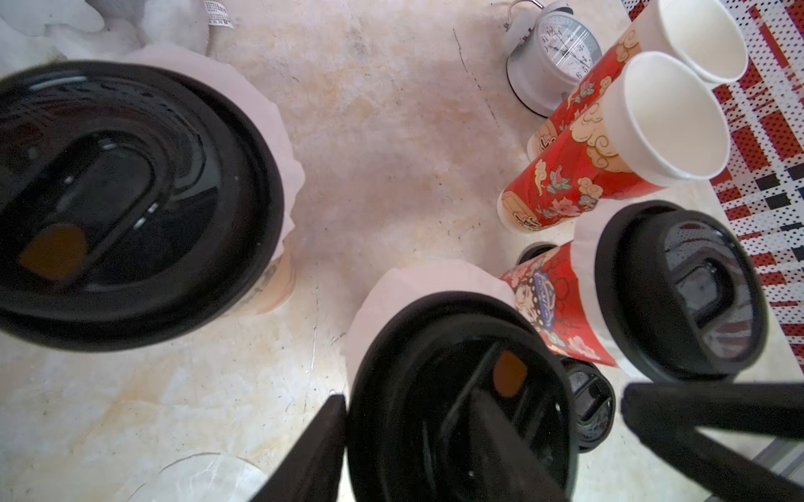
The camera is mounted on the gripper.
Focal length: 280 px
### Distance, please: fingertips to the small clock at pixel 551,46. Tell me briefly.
It measures 42.4 centimeters.

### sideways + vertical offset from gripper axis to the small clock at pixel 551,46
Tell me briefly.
Shift 18.1 centimeters to the right and 13.9 centimeters up.

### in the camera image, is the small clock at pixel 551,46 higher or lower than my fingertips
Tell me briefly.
In the camera image, the small clock at pixel 551,46 appears higher than the fingertips.

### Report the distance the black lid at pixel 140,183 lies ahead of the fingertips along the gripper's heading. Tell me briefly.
Approx. 2.0 centimeters.

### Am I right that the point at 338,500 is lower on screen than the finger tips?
Yes.

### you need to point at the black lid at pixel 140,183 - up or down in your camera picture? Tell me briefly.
Should be up.

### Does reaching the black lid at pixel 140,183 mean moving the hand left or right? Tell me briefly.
Pretty sure it's left.

